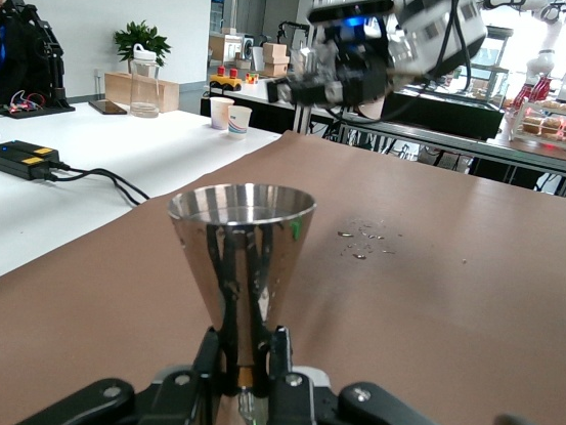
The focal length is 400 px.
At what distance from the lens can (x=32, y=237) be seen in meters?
0.534

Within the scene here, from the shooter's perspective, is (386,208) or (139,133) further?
(139,133)

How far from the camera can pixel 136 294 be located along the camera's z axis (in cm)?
44.9

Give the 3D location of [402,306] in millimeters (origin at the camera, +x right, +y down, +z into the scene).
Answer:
(153, 121, 510)

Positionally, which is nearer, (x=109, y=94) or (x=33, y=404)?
(x=33, y=404)

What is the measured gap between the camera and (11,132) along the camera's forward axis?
0.921 meters

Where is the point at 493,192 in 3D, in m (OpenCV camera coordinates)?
(0.537, -0.052, 1.021)

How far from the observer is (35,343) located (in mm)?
362

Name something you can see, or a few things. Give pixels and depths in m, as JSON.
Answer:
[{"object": "metal cup", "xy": [241, 261], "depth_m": 0.113}]

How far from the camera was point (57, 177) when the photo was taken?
705 mm

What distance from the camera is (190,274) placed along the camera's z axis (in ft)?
1.637

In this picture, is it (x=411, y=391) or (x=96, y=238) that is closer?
(x=411, y=391)

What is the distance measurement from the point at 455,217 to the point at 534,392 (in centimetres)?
46.3

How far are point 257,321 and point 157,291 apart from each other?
1.201ft

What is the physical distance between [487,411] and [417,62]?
14.63 inches

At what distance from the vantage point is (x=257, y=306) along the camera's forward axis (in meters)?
0.124

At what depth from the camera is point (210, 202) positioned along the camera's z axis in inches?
5.77

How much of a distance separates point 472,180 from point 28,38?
1304 mm
